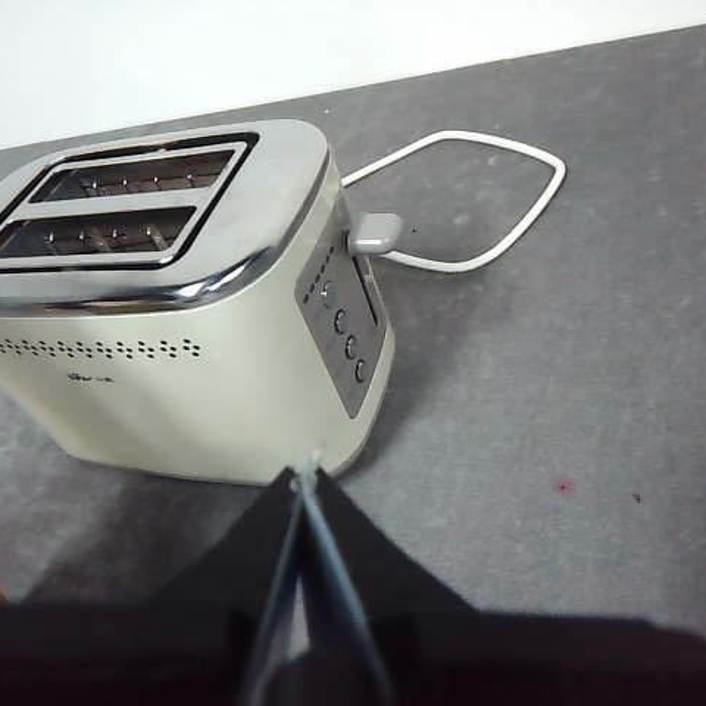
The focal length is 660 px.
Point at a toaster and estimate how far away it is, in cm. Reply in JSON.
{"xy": [149, 315], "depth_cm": 30.8}
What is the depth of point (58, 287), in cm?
32.9
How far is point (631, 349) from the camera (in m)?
0.419
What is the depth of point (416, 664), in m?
0.057
